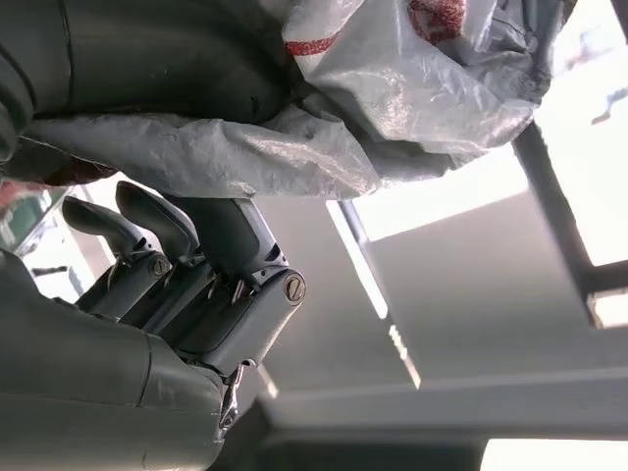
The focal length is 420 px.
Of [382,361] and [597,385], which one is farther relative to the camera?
[382,361]

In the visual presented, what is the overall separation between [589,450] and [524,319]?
0.480m

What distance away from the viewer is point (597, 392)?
1473 mm

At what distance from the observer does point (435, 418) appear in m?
1.896

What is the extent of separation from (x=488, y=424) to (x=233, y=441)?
1417mm

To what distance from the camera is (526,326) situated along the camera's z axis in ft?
5.186

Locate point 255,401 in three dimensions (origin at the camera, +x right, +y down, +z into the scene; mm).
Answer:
(-363, 1026, 2566)

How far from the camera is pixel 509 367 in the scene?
1.655 metres

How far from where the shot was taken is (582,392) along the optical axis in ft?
4.922

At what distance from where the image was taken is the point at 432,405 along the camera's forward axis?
6.187 ft

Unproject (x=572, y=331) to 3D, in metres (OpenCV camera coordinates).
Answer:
(0.878, 0.327, 1.501)

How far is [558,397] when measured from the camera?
1549 mm

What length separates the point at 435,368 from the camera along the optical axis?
6.084 feet

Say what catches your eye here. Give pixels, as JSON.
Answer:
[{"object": "thin wrinkled package", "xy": [375, 98]}]

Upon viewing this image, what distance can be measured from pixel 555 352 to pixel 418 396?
61.6 cm

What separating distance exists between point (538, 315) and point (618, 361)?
0.263m
